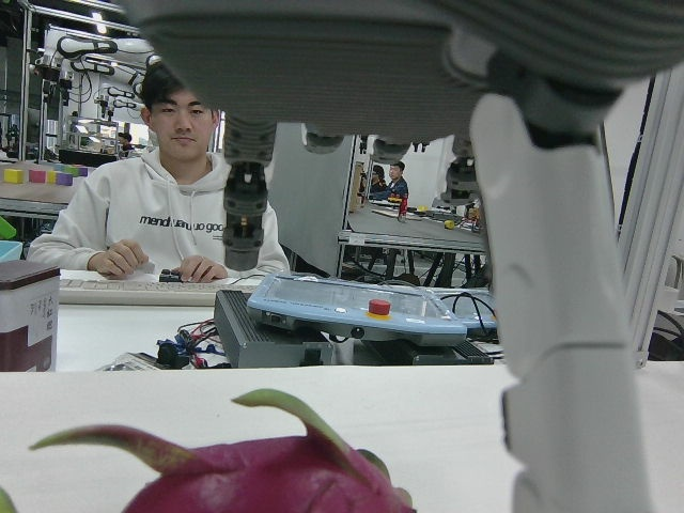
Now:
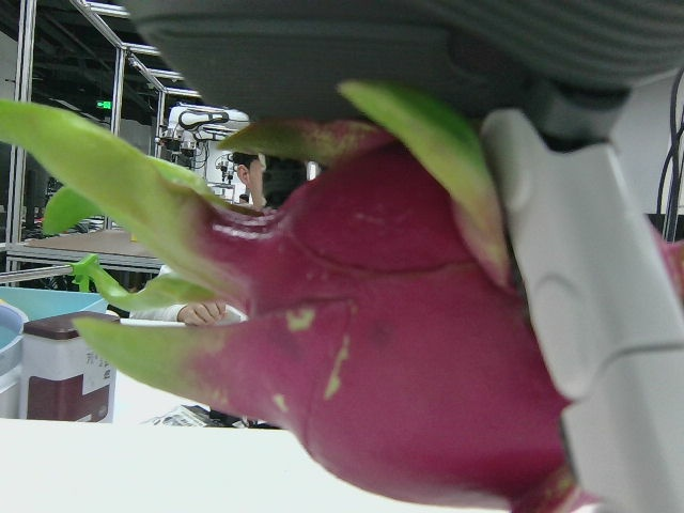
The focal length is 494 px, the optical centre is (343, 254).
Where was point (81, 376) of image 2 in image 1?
[26, 328]
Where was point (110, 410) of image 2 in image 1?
[53, 361]
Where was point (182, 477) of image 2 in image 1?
[175, 414]
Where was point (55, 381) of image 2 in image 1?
[1, 333]
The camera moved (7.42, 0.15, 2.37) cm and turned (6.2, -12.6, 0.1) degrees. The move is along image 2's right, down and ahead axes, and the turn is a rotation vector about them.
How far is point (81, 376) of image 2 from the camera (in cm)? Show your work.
In image 1: (26, 328)
Lens distortion: small
With the camera's turn undone = (26, 328) rotated by (-6.2, 12.6, -0.1) degrees = (158, 374)
Parallax in x = 158 − 81 = 77 px
Pixels from centre = 158 − 343 = -185 px
Depth = (focal length × move right − pixels from centre × move ahead) ÷ parallax = (494 × 7.42 − (-185) × 2.37) ÷ 77 = (3665.48 − (-438.45)) ÷ 77 = 4103.93 ÷ 77 = 53.3 cm
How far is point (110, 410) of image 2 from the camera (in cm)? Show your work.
In image 1: (53, 361)
Lens distortion: small
With the camera's turn undone = (53, 361) rotated by (-6.2, 12.6, -0.1) degrees = (179, 406)
Parallax in x = 179 − 110 = 69 px
Pixels from centre = 179 − 343 = -164 px
Depth = (focal length × move right − pixels from centre × move ahead) ÷ parallax = (494 × 7.42 − (-164) × 2.37) ÷ 69 = (3665.48 − (-388.68)) ÷ 69 = 4054.16 ÷ 69 = 58.8 cm
